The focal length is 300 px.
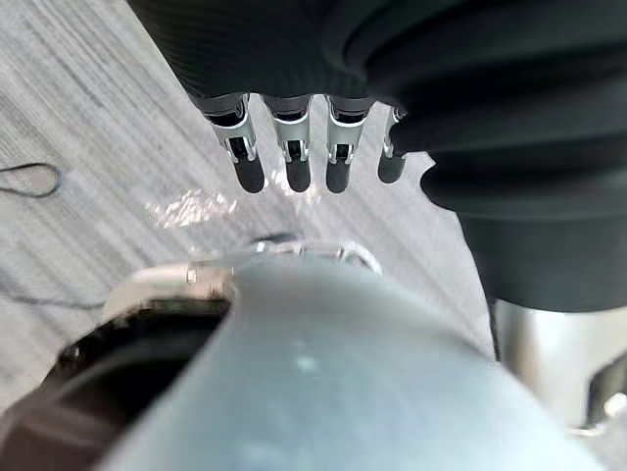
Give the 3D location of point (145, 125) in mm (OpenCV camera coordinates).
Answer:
(-339, -230, 572)

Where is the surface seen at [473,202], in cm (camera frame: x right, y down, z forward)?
(3.2, -0.9, 6.3)

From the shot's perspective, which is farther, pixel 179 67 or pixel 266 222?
pixel 266 222

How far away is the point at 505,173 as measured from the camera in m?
0.058

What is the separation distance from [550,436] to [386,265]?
0.514 meters

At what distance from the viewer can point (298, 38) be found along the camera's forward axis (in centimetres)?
6.4

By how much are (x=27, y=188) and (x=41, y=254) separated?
0.430ft

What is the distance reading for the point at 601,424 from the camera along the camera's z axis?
104mm

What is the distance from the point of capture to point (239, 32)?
0.213 ft

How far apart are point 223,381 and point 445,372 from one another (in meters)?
0.069

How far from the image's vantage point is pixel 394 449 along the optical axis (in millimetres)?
72

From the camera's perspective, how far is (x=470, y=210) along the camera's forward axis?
6.5 centimetres

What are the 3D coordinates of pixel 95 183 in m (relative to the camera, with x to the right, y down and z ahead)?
(-0.442, -0.120, 0.581)

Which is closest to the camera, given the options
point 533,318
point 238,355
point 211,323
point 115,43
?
point 533,318

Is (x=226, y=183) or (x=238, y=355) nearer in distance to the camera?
(x=238, y=355)

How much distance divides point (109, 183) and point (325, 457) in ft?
2.231

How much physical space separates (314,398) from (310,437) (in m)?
0.010

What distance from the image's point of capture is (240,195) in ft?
1.923

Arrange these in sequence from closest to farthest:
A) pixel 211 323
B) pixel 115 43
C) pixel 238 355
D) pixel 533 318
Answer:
pixel 533 318 < pixel 238 355 < pixel 211 323 < pixel 115 43

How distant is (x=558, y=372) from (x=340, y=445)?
66 mm

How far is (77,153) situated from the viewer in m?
0.575

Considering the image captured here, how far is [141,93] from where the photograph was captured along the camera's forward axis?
1.861 feet

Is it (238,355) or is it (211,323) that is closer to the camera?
(238,355)
